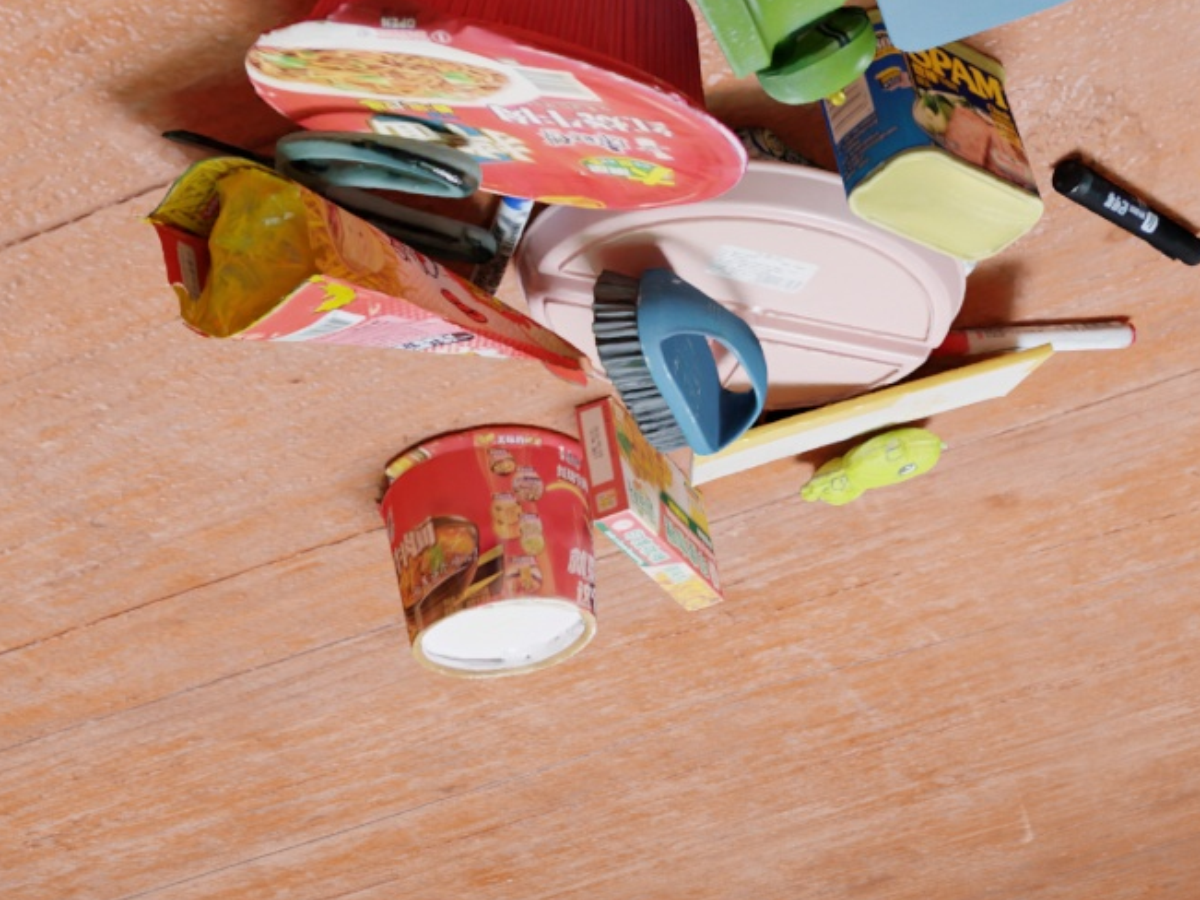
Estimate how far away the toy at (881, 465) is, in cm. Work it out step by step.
Edge pixels: (800, 493), (940, 440)
Real size across the view ≈ 9.6 cm
Size in pixels = √((940 - 800)² + (493 - 440)²) = 150 px
Focal length ≈ 1690 px
Depth = focal length · real size / size in pixels = 1690 · 9.6 / 150 = 108.2 cm
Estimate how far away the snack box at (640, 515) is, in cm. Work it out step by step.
Edge pixels: (579, 432), (721, 589)
Real size across the view ≈ 12.9 cm
Size in pixels = √((721 - 579)² + (589 - 432)²) = 212 px
Depth = focal length · real size / size in pixels = 1690 · 12.9 / 212 = 102.8 cm
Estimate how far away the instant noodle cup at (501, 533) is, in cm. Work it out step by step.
Edge pixels: (486, 425), (486, 675)
Real size across the view ≈ 15.0 cm
Size in pixels = 675 - 425 = 250 px
Depth = focal length · real size / size in pixels = 1690 · 15.0 / 250 = 101.4 cm
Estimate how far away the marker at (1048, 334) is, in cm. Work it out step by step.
Edge pixels: (942, 342), (1135, 333)
Real size across the view ≈ 11.4 cm
Size in pixels = √((1135 - 942)² + (342 - 333)²) = 193 px
Depth = focal length · real size / size in pixels = 1690 · 11.4 / 193 = 99.8 cm
